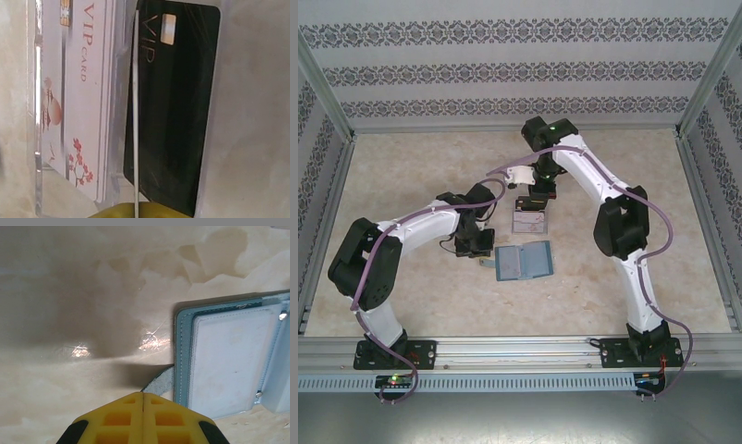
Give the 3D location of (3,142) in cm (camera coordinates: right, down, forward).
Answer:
(-7.7, 1.8, 19.6)

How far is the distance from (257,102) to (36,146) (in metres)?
0.12

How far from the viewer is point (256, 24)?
177 millimetres

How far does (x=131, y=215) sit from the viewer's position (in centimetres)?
8.5

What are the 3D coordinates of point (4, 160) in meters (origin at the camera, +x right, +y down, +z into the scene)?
(-0.078, 0.028, 0.200)

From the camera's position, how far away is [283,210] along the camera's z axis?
210 mm

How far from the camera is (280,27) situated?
0.581ft

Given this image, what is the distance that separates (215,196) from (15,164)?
0.369 ft

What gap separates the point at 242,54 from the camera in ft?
0.59

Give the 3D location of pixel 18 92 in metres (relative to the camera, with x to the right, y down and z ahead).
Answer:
(-0.066, -0.009, 0.188)

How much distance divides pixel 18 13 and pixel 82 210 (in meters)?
0.11

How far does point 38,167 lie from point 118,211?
0.13 metres

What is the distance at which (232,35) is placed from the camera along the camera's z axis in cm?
17.8

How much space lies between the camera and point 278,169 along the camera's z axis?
0.661 feet

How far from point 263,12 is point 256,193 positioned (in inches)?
3.89

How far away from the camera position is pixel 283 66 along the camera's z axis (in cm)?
18.3

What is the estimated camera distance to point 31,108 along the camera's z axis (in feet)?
0.62
